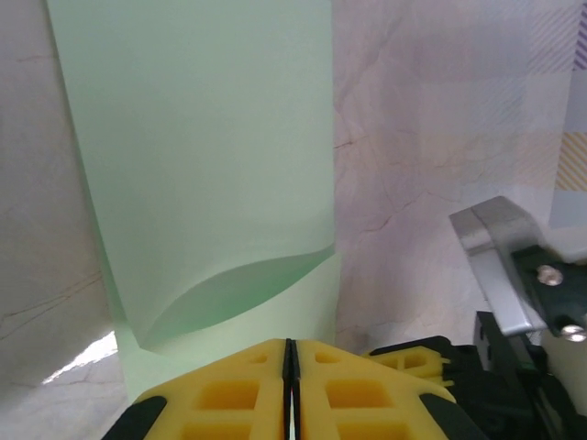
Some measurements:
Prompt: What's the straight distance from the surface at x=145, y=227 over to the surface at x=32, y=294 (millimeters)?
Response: roughly 31 millimeters

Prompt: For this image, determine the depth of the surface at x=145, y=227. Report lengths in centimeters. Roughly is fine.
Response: Looks like 10 centimeters.

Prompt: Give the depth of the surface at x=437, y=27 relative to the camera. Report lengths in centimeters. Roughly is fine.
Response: Around 20 centimeters.

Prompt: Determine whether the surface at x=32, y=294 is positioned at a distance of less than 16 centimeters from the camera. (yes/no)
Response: yes

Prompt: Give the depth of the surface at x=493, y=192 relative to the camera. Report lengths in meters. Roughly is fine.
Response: Looks like 0.32 meters.

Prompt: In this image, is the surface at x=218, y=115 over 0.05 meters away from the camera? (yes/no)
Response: yes

